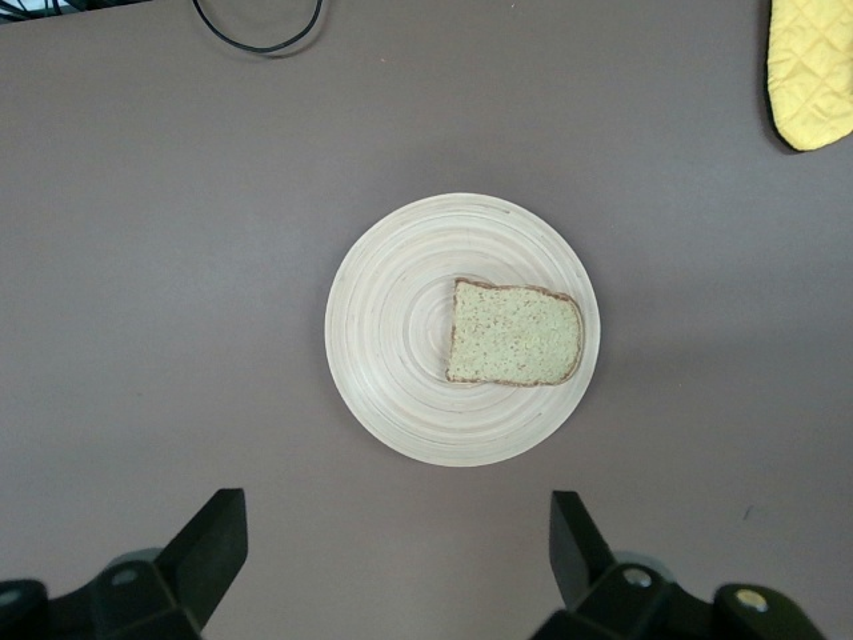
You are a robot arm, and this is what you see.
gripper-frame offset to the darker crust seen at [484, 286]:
right: 6.9 cm, then up: 7.0 cm, then forward: 41.8 cm
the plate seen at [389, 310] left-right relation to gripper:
left
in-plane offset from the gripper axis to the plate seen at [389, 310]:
left: 3.7 cm, then up: 4.2 cm
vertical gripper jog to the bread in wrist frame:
up: 1.4 cm
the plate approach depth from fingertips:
43.6 cm
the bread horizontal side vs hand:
right
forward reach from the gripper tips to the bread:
41.0 cm
